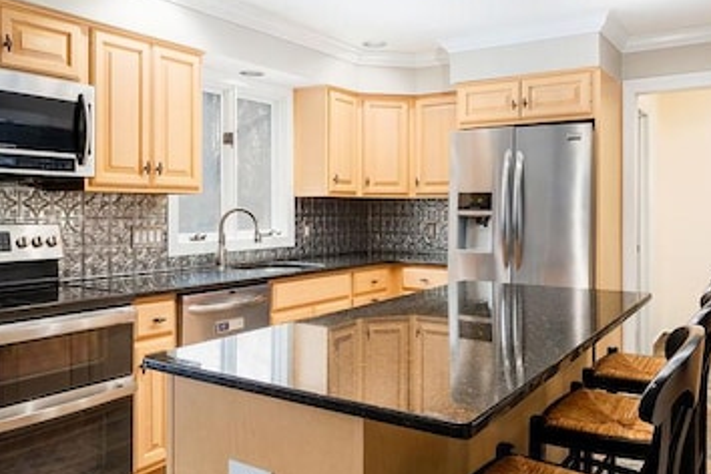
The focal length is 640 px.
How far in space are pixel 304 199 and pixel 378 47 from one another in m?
1.27

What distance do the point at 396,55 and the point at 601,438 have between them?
3666 millimetres

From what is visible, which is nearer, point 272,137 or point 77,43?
point 77,43

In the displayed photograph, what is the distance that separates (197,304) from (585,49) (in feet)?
9.00

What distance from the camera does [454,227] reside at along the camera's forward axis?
14.6 feet

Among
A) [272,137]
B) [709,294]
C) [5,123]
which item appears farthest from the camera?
[272,137]

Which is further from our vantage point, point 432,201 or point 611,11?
point 432,201

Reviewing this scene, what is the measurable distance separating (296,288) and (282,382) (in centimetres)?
250

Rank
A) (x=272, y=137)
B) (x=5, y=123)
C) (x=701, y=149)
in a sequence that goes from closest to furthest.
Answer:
(x=5, y=123)
(x=272, y=137)
(x=701, y=149)

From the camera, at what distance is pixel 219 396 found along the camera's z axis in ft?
5.12

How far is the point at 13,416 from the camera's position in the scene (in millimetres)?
2428

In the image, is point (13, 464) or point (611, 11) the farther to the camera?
point (611, 11)

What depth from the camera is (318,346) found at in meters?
1.74

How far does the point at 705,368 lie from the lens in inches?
88.8

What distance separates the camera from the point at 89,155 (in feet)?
9.64

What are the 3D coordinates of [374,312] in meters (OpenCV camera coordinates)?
(0.07, 0.26, 2.22)

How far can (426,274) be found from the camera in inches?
185

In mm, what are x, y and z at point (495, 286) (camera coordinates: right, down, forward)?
(632, 219, 2890)

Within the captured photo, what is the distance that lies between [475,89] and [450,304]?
92.6 inches

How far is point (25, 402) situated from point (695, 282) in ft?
18.8

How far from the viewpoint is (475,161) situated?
4316 mm

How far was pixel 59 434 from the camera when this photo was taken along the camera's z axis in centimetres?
260

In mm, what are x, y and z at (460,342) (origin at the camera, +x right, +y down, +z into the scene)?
(290, 286, 1762)
